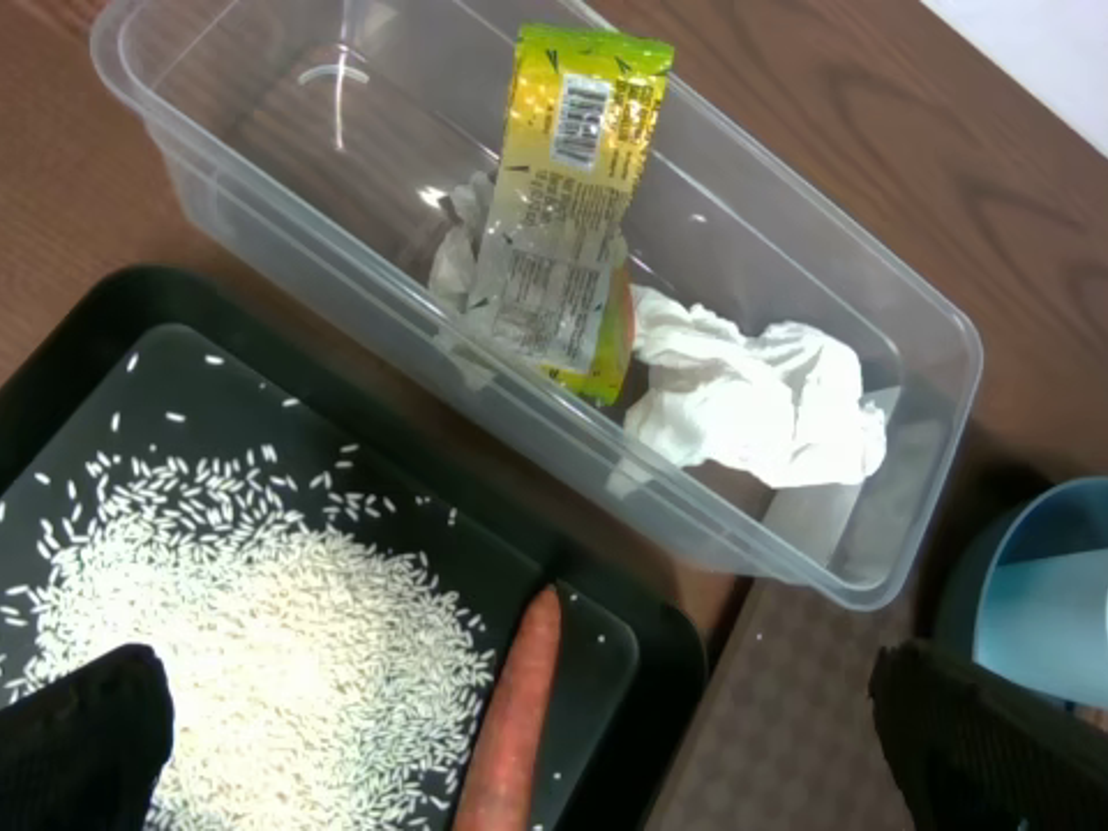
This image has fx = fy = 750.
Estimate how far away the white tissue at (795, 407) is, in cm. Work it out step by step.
Real size ≈ 9.8 cm
Endpoints: (651, 373), (884, 428)
Size in the image = √((884 - 651)² + (428 - 373)²) = 239 px
Depth = focal length · real size / size in the image = 750 · 9.8 / 239 = 30.8 cm
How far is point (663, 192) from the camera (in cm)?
32.0
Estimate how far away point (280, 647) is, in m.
0.283
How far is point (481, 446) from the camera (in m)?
0.328
